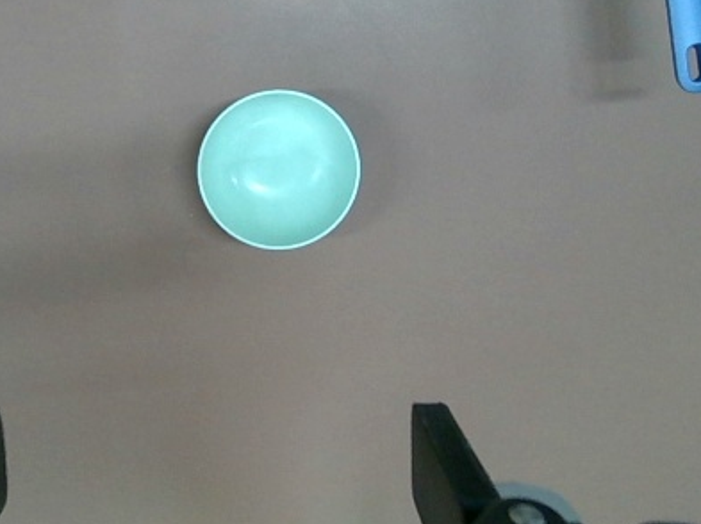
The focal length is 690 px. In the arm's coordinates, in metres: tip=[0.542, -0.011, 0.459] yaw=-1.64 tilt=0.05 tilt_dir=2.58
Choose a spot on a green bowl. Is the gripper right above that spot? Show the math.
Green bowl: at (279, 159)
Where the gripper would land: (247, 155)
Error right in the image ≈ 0.027 m
Error up in the image ≈ -0.004 m
Image right, in the arm's axes = (cos(yaw), sin(yaw)) = (cos(-1.64), sin(-1.64)) = (-0.069, -0.998)
Image up, in the arm's axes = (-sin(yaw), cos(yaw)) = (0.998, -0.069)
Move = error right * image right + error up * image up = 0.027 * (-0.069, -0.998) + (-0.004) * (0.998, -0.069) = (-0.006, -0.027) m
New position = tip + move = (0.542, -0.011) + (-0.006, -0.027) = (0.536, -0.038) m
Length of the move = sqrt((-0.006)^2 + (-0.027)^2) = 0.028 m
Lined up (within 0.02 m)? 0.028 >= 0.02, so no
